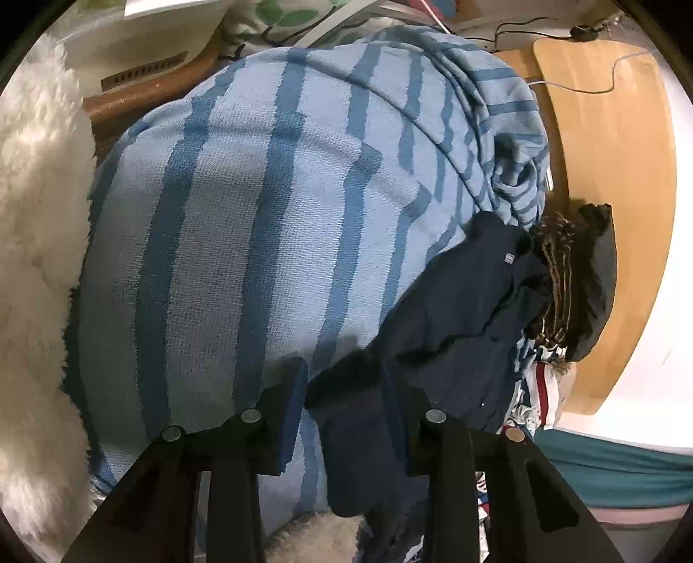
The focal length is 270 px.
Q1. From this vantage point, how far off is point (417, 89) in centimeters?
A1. Around 16.6 cm.

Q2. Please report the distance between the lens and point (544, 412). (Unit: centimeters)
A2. Around 71.8 cm.

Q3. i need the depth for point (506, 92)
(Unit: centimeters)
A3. Around 17.9 cm.

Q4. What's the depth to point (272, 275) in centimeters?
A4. Around 11.3 cm.

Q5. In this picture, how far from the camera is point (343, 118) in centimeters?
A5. Around 12.9 cm.

